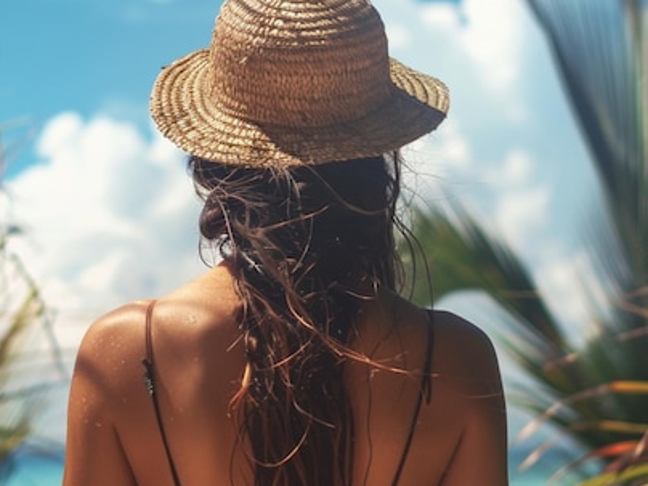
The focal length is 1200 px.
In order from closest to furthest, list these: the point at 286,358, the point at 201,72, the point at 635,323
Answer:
the point at 286,358 < the point at 201,72 < the point at 635,323

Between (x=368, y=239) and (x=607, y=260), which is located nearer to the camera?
(x=368, y=239)

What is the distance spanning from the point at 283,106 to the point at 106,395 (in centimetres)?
40

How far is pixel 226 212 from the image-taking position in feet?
4.54

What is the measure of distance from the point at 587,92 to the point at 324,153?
3734 millimetres

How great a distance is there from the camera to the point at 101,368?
1.39 metres

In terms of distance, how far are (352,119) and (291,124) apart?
8cm

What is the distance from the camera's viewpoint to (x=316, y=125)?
1.46 m

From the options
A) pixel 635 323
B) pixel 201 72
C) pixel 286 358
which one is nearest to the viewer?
pixel 286 358

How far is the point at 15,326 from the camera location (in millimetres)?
2148

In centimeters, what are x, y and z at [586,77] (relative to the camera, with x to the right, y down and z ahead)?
(108, -68, 496)

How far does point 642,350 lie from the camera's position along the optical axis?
471 cm

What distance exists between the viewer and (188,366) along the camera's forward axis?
1.37 meters

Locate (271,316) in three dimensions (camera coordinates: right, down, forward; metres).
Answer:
(-0.06, 0.08, 1.35)

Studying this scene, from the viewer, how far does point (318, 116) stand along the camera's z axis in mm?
1459

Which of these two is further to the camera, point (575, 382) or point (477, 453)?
point (575, 382)

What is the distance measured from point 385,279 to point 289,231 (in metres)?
0.13

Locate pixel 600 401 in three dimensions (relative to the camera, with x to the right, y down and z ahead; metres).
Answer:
(1.09, 0.62, 4.73)

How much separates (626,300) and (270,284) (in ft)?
11.6

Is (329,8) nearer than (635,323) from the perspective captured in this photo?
Yes

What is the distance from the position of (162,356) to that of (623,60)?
3.95 meters

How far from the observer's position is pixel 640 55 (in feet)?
16.2

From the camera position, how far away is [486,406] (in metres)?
1.42
